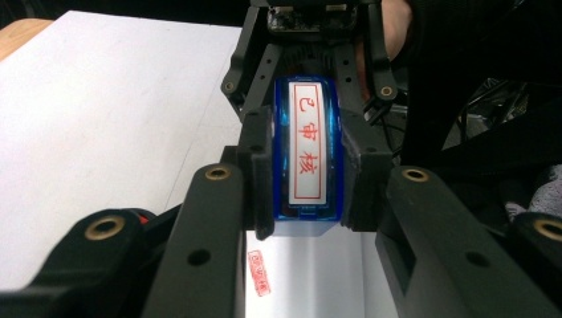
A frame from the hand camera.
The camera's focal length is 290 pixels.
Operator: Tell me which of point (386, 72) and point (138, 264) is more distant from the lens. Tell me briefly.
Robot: Farther: point (386, 72)
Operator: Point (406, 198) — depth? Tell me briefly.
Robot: The camera is 2.8 inches from point (406, 198).
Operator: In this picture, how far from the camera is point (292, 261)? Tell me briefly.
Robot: Its depth is about 9.2 inches.
